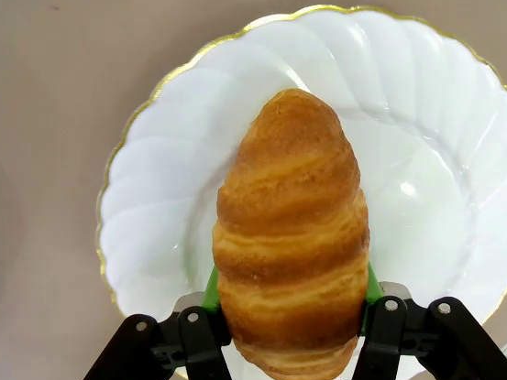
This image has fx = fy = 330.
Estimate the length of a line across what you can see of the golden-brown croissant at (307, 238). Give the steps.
Real size ≈ 5.4 cm
Opposite edges: (214, 227), (369, 246)
Size in pixels = √((369 - 214)² + (246 - 227)²) = 156 px
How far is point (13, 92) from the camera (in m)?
0.119
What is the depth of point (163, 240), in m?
0.137
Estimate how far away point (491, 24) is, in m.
0.116
